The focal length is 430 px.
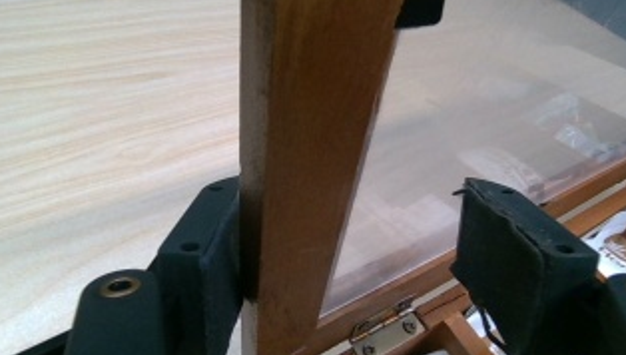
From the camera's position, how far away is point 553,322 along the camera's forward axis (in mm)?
72

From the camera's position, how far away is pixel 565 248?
0.071 meters

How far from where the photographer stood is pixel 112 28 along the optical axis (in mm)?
299

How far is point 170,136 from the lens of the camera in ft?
0.788

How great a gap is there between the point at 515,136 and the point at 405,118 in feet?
0.140

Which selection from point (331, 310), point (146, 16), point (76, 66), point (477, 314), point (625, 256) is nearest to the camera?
point (331, 310)

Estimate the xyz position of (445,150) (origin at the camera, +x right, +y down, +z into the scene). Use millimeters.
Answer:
(26, -5, 85)

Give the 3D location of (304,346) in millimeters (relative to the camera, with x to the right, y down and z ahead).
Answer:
(-2, 39, 100)

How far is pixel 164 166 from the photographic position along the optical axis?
0.225 m

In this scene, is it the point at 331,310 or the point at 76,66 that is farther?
the point at 76,66

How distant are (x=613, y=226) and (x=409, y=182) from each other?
15.2 cm

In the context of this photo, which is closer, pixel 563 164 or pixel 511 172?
pixel 511 172

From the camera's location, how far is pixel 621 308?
0.198ft

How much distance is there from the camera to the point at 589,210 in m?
0.182

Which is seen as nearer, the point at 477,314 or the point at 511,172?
the point at 511,172

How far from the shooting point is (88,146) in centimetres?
22.5

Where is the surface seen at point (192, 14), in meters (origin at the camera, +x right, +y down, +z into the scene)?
(-0.091, -0.122, 0.330)

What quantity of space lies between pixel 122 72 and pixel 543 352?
0.268 meters

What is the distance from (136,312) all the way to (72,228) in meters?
0.154

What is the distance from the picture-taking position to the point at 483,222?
0.291 feet

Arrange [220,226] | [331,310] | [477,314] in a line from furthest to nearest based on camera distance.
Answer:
[477,314] > [331,310] > [220,226]

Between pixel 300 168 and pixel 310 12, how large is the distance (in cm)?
2.3

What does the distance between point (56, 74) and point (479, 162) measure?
0.254m
